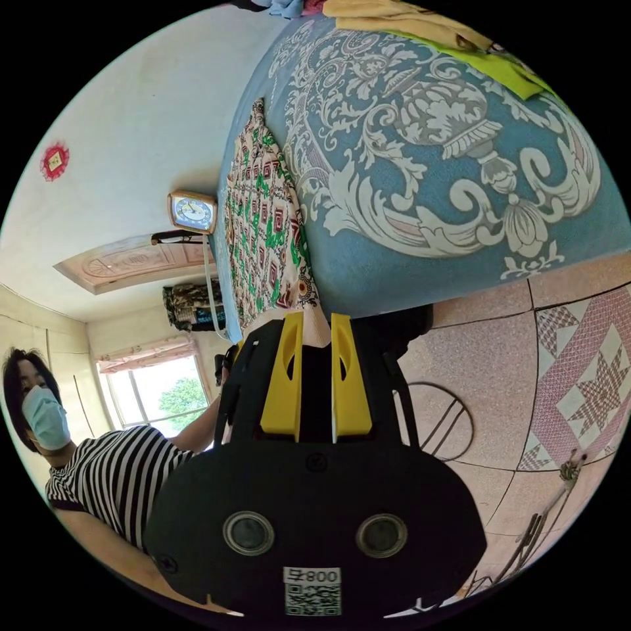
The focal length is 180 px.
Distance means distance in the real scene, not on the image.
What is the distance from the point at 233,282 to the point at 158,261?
6.379 ft

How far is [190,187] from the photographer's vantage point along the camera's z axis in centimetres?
86.6

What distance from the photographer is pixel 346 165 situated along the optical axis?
13.4 centimetres

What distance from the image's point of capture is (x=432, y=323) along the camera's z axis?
616mm

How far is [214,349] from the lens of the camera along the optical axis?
328.0 cm

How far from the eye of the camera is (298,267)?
0.690ft

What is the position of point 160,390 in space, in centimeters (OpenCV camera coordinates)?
(-321.7, 140.3, 274.8)

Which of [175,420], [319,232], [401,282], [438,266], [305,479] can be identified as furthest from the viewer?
[175,420]

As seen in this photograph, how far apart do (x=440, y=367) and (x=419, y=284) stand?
2.202ft

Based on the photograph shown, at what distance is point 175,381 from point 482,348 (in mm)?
4389

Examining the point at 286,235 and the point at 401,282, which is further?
the point at 286,235

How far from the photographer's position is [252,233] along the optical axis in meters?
0.424

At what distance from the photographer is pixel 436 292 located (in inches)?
5.43

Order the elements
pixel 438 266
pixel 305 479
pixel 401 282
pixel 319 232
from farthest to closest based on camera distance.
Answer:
pixel 319 232 → pixel 401 282 → pixel 438 266 → pixel 305 479

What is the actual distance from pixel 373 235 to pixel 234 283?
73.5 cm

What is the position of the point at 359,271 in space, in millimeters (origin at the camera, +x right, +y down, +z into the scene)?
(38, -45, 160)

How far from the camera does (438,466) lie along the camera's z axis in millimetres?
41

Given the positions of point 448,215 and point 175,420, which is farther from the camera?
point 175,420

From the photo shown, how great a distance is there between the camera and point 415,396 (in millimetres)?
747

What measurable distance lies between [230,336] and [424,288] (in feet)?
4.373

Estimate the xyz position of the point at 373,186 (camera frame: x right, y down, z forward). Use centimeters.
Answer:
(4.3, -10.4, 11.7)

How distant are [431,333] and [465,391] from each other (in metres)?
0.271
